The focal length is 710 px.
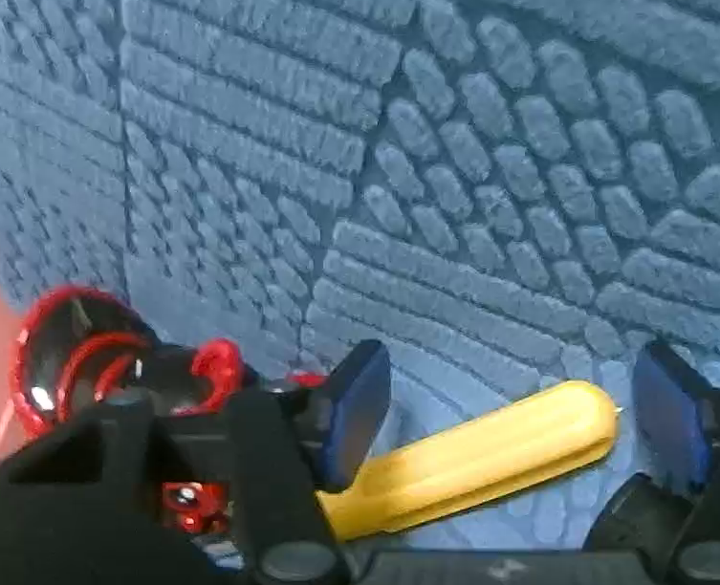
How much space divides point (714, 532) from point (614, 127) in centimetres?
9.4

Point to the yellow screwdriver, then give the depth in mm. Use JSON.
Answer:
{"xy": [490, 462], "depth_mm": 131}

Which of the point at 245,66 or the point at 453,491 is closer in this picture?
the point at 453,491

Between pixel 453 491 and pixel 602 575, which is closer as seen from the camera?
pixel 602 575

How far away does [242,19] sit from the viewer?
146mm

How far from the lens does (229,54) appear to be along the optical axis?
155 mm

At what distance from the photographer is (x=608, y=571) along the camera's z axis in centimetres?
5.7

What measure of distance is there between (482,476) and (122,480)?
0.249ft

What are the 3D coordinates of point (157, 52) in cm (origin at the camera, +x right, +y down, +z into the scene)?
(-5.2, -5.7, 16.3)

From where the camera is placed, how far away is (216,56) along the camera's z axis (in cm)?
15.7

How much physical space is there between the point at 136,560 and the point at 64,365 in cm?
12.7

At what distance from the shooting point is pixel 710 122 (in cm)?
12.1

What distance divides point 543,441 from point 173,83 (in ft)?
0.395

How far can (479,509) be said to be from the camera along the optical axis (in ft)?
0.477

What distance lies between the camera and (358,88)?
14.8cm

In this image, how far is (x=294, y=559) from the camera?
0.063 meters

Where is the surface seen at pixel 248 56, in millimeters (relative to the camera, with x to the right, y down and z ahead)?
(-27, -52, 153)

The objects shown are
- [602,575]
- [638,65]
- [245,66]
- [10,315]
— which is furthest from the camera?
[10,315]
